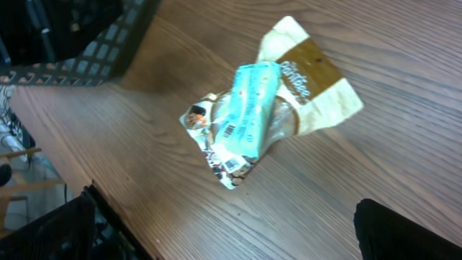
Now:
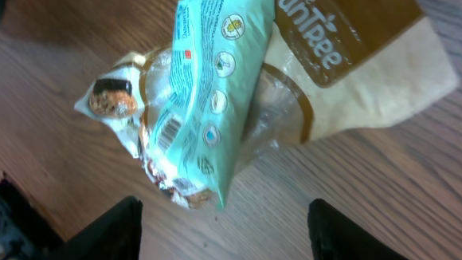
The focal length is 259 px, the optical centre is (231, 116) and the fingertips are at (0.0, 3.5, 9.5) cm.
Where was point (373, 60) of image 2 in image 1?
[323, 94]
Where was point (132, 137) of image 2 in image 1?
[203, 139]
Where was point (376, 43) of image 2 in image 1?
[324, 87]
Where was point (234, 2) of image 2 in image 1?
[264, 70]
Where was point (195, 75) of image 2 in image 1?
[244, 102]
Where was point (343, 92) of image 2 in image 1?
[311, 108]
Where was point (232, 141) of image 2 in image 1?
[263, 127]
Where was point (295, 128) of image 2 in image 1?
[291, 125]
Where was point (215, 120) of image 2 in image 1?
[255, 117]
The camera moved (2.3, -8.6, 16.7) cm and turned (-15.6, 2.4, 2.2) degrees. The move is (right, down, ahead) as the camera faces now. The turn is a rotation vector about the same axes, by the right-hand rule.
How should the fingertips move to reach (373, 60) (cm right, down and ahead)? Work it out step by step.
Same point in image 1: (323, 94)
Lens distortion: small
With the camera's turn undone = (323, 94) rotated by (15.6, -2.4, -2.2) degrees = (314, 17)
Disparity in x = 314 - 373 = -59 px
Pixels from centre = 314 - 231 = 83 px
Depth = (focal length · move right - pixels from centre · move ahead) / disparity = (259 · 2.3 - 83 · 16.7) / (-59) = (595.7 - 1386.1) / (-59) = -790.4 / (-59) = 13.4 cm
Right of the camera = (x - centre x) · depth / focal length = (373 - 231) · 13.4 / 259 = 7.3 cm
Down from the camera = (y - centre y) · depth / focal length = (60 - 116) · 13.4 / 259 = -2.9 cm
From the fingertips = (right, down, depth) - fingertips = (7.3, -2.9, 13.4) - (0.0, 3.5, 9.5) = (7.3, -6.4, 3.9) cm
Would the fingertips close on that exact spot? no
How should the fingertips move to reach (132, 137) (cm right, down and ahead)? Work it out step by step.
Same point in image 1: (203, 139)
Lens distortion: small
With the camera's turn undone = (203, 139) rotated by (15.6, -2.4, -2.2) degrees = (191, 69)
Disparity in y = 69 - 137 = -68 px
Pixels from centre = 69 - 116 = -47 px
Depth = (focal length · move down - pixels from centre · move ahead) / disparity = (259 · (-8.6) - (-47) · 16.7) / (-68) = (-2227.4 - (-784.9)) / (-68) = -1442.5 / (-68) = 21.2 cm
Right of the camera = (x - centre x) · depth / focal length = (132 - 231) · 21.2 / 259 = -8.1 cm
Down from the camera = (y - centre y) · depth / focal length = (137 - 116) · 21.2 / 259 = 1.7 cm
From the fingertips = (right, down, depth) - fingertips = (-8.1, 1.7, 21.2) - (0.0, 3.5, 9.5) = (-8.1, -1.8, 11.7) cm
Would the fingertips close on that exact spot? no
